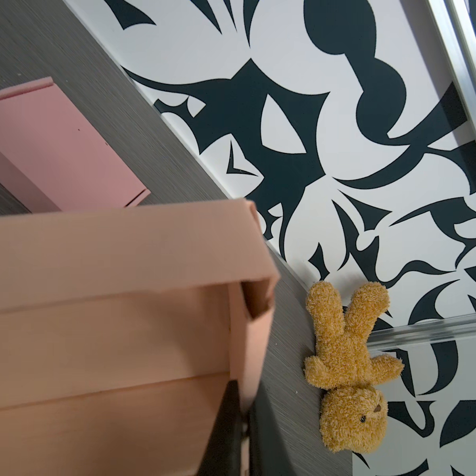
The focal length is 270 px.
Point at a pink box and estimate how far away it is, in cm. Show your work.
Pixel: (20, 127)
Edge pixels: (6, 188), (86, 119)
Apparent size = √((86 − 6)² + (188 − 119)²) = 106 px
True size ≈ 11.0 cm
Depth = focal length × true size ÷ apparent size = 270 × 11.0 ÷ 106 = 28.0 cm
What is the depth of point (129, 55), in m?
0.47
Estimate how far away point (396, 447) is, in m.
0.58
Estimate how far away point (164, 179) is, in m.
0.44
